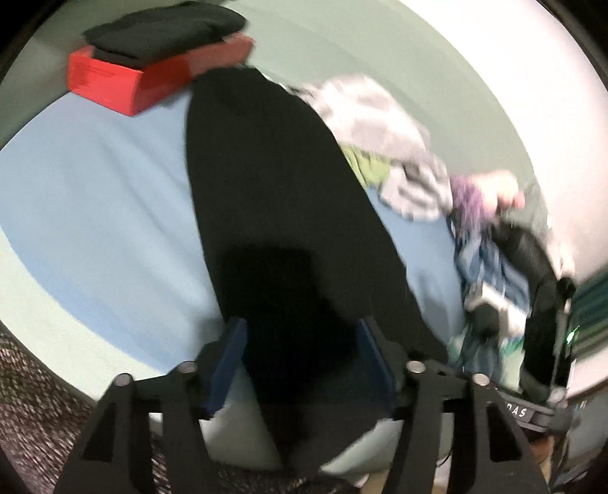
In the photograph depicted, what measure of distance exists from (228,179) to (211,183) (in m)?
0.018

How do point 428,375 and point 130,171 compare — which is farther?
point 130,171

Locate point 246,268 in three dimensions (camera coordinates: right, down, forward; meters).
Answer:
(-0.046, 0.009, 0.195)

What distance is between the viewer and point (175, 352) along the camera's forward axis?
0.142 m

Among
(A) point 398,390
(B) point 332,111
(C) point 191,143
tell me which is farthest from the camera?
(B) point 332,111

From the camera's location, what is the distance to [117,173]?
0.554ft

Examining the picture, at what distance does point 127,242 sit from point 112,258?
0.063 feet

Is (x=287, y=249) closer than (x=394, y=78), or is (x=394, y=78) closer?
(x=287, y=249)

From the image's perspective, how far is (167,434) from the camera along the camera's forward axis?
40 mm

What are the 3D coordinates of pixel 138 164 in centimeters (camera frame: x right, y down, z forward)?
(-16.5, -9.5, 18.5)

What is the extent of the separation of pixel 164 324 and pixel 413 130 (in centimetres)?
50.1

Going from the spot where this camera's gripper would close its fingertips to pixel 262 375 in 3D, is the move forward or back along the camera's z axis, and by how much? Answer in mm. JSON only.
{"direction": "forward", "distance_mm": 30}

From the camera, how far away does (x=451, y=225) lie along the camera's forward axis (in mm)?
525

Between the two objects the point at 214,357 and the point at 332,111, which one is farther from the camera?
the point at 332,111

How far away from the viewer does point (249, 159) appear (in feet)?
0.783

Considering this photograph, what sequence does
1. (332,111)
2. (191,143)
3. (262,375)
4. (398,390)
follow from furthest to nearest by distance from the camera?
(332,111)
(191,143)
(262,375)
(398,390)

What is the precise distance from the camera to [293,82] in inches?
18.02

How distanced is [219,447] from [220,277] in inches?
5.41

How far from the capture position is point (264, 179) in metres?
0.234

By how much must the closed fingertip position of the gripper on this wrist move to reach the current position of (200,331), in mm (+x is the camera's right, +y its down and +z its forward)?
(-74, 20, 29)

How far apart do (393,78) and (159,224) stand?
56.5 centimetres

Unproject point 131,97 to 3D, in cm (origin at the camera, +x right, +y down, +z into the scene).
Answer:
(-21.4, -20.3, 18.7)

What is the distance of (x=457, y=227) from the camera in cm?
50.4

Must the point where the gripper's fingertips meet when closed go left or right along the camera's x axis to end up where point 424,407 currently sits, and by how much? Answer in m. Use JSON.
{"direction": "right", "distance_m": 0.035}

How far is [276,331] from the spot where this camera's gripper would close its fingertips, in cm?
5.7

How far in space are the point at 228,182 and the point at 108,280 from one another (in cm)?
14.6

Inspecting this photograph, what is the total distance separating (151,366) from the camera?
12.9cm
